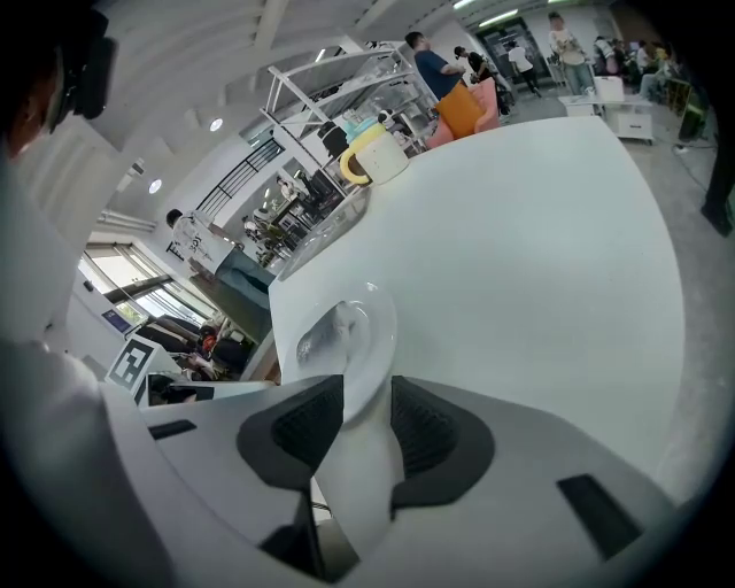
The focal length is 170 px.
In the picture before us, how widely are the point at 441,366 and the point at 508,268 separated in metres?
0.08

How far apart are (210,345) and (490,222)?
2.18 metres

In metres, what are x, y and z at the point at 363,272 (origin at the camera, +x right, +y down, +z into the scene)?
(-0.009, -0.018, 0.227)

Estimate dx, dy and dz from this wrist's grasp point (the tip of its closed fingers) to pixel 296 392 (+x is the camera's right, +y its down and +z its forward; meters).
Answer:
(-0.029, -0.001, -0.031)

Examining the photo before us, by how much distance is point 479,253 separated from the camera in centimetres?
13.1

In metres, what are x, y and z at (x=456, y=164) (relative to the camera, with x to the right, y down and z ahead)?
(0.149, -0.212, 0.253)

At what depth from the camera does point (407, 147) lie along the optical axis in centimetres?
153.8

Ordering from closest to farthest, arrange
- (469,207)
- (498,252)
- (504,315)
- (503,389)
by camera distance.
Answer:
(503,389), (504,315), (498,252), (469,207)

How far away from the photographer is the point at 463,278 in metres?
0.13

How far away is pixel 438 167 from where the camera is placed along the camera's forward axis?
0.29 meters

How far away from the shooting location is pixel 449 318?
0.384 ft

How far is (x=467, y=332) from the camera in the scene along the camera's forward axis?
103 millimetres

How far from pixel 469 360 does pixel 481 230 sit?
11.5 centimetres

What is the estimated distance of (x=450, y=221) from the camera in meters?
0.18

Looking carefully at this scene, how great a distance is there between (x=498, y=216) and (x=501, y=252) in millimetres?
46

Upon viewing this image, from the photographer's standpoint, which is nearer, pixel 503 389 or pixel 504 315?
pixel 503 389

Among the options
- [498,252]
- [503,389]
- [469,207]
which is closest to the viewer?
[503,389]

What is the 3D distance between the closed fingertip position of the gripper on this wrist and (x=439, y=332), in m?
0.06

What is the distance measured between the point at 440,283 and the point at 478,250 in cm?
4.3

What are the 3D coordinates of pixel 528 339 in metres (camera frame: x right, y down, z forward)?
(0.087, 0.029, 0.075)

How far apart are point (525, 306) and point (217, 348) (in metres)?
1.96

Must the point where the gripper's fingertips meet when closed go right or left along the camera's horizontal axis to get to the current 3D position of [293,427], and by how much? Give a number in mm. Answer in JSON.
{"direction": "left", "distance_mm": 26}

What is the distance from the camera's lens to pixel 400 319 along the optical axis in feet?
0.47

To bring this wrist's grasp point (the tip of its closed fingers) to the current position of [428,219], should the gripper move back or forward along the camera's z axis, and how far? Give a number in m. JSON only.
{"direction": "forward", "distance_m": 0.099}

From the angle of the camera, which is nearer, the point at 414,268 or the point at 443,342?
the point at 443,342

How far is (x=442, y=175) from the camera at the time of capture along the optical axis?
259 millimetres

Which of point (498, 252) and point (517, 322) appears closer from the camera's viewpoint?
point (517, 322)
